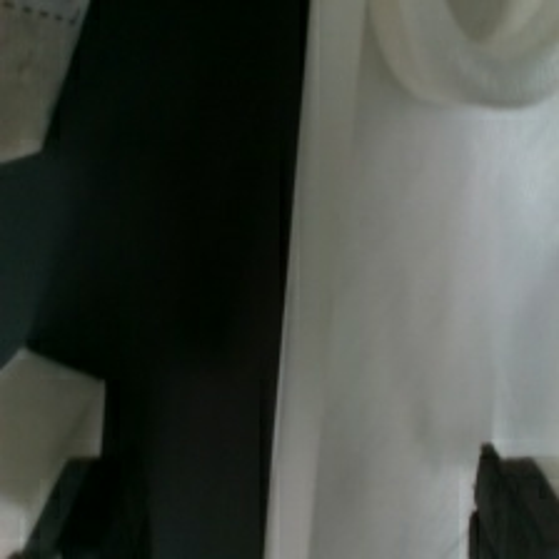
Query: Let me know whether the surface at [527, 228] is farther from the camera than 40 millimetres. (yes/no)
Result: Yes
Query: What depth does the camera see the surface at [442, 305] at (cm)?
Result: 9.1 centimetres
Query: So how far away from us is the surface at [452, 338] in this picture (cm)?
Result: 9.2 centimetres
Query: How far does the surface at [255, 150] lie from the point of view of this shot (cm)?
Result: 8.6 centimetres
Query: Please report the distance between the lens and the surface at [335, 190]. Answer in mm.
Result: 87 millimetres
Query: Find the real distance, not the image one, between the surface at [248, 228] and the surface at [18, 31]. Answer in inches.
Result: 1.8 inches
